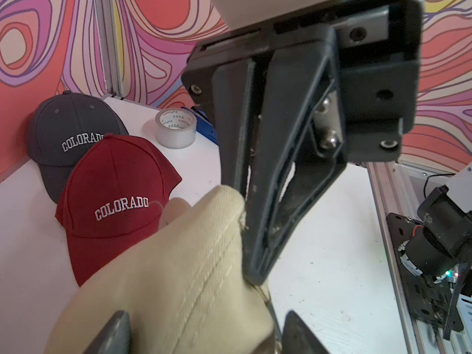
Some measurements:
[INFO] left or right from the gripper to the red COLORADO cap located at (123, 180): Left
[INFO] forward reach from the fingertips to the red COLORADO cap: 29cm
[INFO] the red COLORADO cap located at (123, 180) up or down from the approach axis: Down
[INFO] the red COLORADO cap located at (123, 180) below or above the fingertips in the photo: Above
